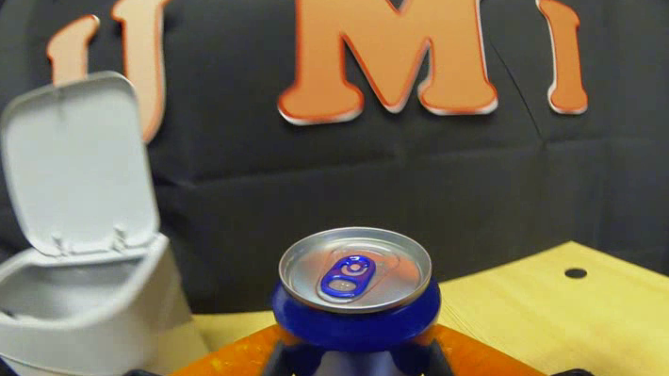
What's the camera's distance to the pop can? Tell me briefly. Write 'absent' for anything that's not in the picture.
Roughly 8.9 cm from the viewpoint.

